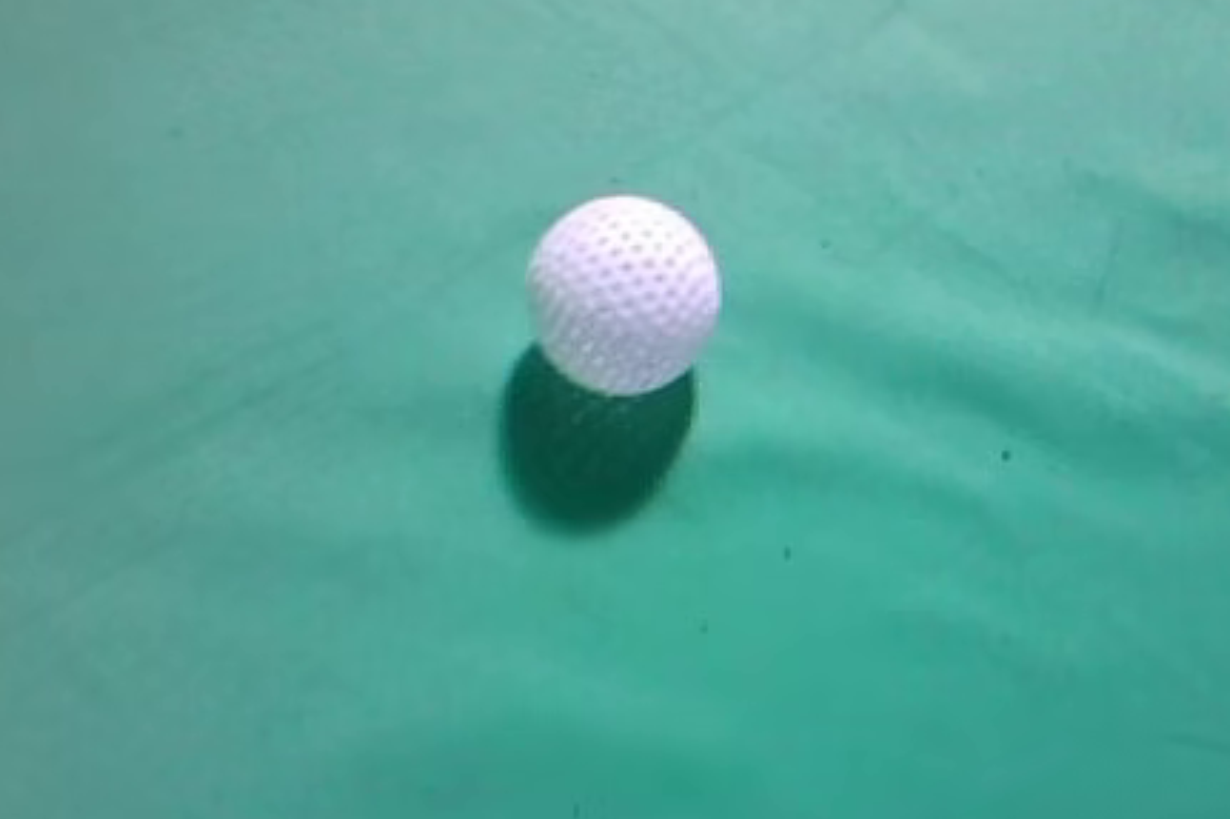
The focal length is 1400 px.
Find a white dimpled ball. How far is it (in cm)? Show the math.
Pixel: (623, 272)
Edges: (624, 198), (624, 395)
Span in pixels = 395 − 198 = 197 px
Actual span ≈ 3.8 cm
Distance = focal length × actual span ÷ span in pixels = 1400 × 3.8 ÷ 197 = 27.0 cm
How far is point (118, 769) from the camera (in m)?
0.281
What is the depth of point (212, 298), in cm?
31.1
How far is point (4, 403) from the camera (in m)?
0.302
